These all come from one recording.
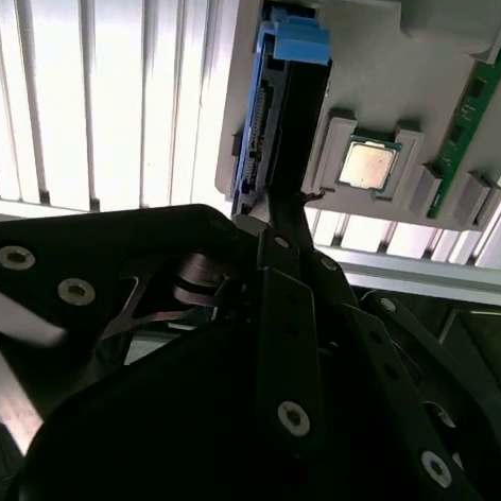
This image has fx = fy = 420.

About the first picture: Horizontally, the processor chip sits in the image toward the right.
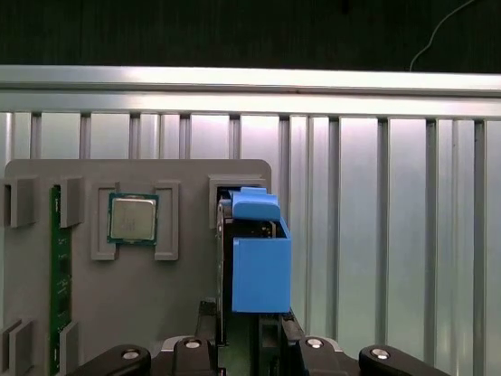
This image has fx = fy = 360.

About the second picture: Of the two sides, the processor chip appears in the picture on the left.
